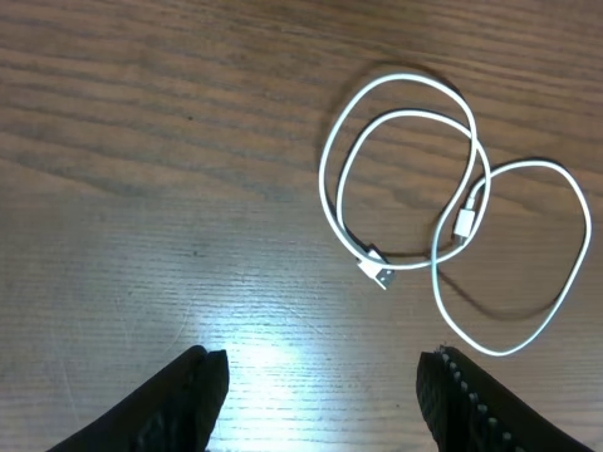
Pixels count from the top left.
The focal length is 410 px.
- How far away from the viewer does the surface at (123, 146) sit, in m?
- about 0.229 m
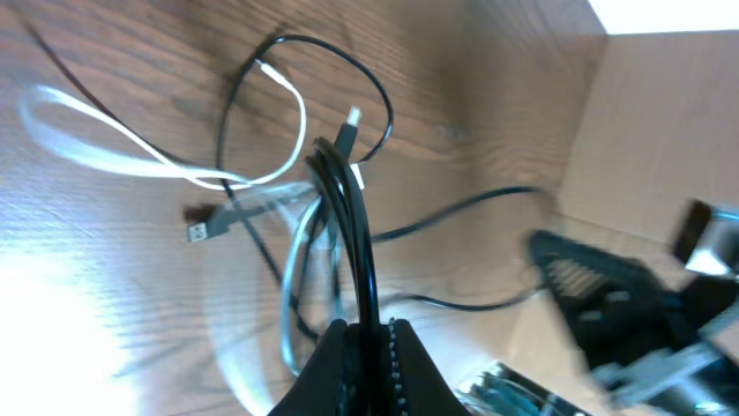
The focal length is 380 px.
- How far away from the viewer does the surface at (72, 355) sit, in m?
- about 0.254 m
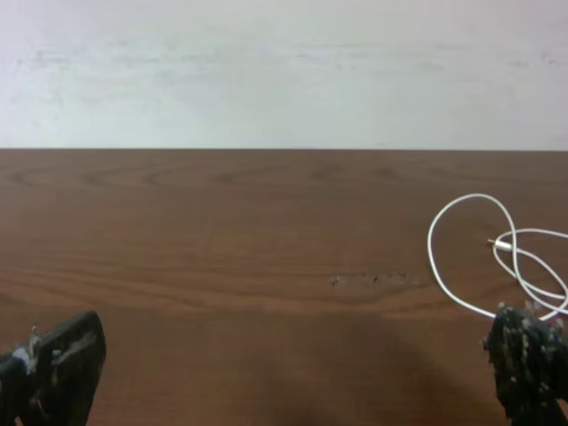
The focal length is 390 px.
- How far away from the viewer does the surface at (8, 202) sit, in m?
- about 0.499 m
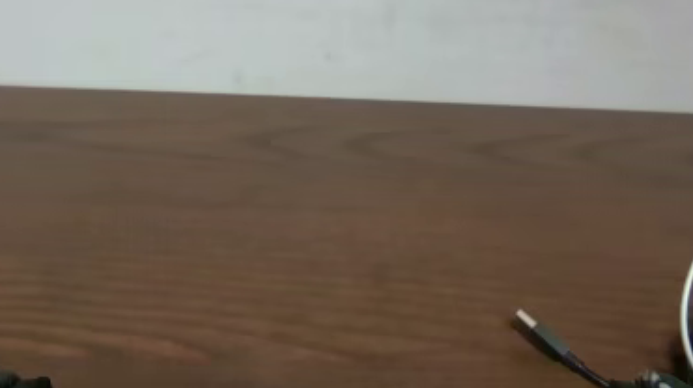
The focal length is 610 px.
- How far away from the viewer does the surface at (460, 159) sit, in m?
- about 0.522 m
